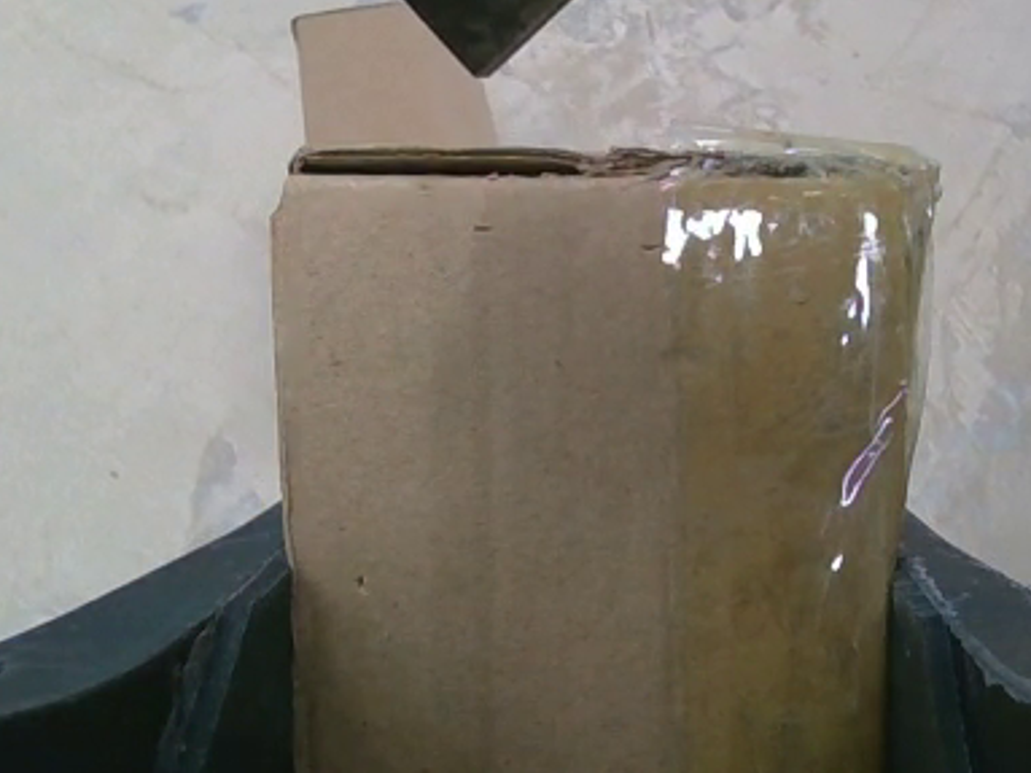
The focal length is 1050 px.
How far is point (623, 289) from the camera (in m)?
0.095
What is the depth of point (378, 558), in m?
0.099
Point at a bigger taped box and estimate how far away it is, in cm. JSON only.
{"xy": [598, 394], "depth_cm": 9.5}
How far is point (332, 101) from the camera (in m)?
0.350
